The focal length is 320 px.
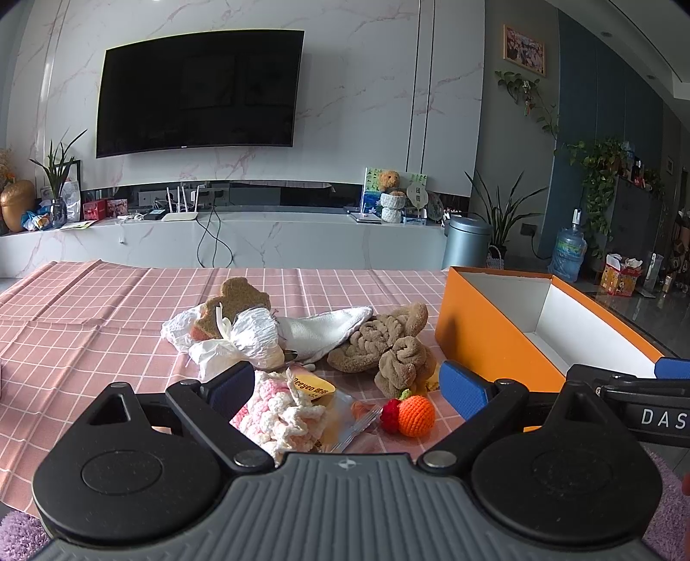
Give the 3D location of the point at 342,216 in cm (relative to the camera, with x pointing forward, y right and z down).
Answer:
(173.9, -2.6, -38.7)

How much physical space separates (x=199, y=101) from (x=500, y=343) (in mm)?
1722

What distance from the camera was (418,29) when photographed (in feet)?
4.706

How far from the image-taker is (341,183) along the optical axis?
1.770m

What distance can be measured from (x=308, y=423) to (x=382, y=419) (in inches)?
3.49

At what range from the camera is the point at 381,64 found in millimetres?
1508

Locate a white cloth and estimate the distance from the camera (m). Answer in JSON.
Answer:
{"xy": [324, 327], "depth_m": 0.441}

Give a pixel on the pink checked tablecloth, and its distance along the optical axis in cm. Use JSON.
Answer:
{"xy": [86, 327], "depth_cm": 37.4}

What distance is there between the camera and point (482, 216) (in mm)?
2012

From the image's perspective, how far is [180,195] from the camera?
1.559m

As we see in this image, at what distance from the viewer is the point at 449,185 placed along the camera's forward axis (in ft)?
6.179

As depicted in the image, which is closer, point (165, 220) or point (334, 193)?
point (165, 220)

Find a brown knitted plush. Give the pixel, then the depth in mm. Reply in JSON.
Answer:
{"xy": [388, 340], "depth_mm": 361}

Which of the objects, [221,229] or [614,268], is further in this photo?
[614,268]

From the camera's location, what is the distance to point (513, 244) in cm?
217.2

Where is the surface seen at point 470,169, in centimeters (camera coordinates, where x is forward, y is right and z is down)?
(186.0, 78.8, -75.3)

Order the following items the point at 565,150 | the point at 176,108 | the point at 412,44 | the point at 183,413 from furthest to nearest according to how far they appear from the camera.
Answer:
1. the point at 565,150
2. the point at 412,44
3. the point at 176,108
4. the point at 183,413

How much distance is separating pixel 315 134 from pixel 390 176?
476 mm

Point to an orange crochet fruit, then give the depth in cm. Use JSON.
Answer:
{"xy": [415, 415], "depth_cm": 27.4}

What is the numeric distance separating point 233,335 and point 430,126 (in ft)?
5.963

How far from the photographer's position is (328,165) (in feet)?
5.610

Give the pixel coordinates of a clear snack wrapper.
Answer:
[345, 414]

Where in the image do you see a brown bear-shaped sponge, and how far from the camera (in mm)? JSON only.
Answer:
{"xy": [235, 302], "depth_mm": 398}
